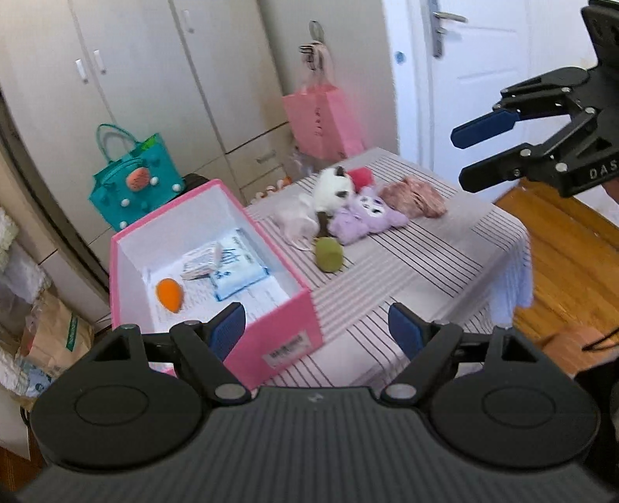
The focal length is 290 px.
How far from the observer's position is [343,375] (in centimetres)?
30.2

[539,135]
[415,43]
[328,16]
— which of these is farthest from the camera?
[539,135]

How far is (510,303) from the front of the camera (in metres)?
0.43

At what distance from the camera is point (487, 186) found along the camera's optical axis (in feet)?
0.50

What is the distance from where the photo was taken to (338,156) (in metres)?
0.97

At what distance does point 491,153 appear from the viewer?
105.9 cm

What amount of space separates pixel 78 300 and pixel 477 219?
158.1 cm

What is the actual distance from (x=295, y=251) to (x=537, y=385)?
0.42m

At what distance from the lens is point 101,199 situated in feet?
2.42

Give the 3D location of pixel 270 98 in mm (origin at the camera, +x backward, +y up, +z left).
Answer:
(-1153, 674, 173)

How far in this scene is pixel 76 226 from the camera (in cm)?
86.2

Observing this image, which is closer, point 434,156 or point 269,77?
point 434,156

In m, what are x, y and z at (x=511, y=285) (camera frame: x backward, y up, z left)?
(-0.402, -0.060, -0.338)

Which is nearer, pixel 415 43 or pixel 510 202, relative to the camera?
pixel 415 43

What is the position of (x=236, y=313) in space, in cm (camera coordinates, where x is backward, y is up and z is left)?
(-13.7, -3.0, 3.5)

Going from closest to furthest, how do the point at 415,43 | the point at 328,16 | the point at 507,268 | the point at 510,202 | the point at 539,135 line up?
1. the point at 507,268
2. the point at 415,43
3. the point at 328,16
4. the point at 539,135
5. the point at 510,202

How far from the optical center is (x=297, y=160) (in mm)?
1271

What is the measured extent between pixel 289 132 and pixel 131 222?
2.714 ft

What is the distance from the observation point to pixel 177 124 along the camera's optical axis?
95.8 centimetres

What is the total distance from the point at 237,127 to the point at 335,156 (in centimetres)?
46.4

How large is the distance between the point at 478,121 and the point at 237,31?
1133mm

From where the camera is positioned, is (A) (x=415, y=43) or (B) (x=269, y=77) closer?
(A) (x=415, y=43)

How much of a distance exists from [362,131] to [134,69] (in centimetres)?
85.6
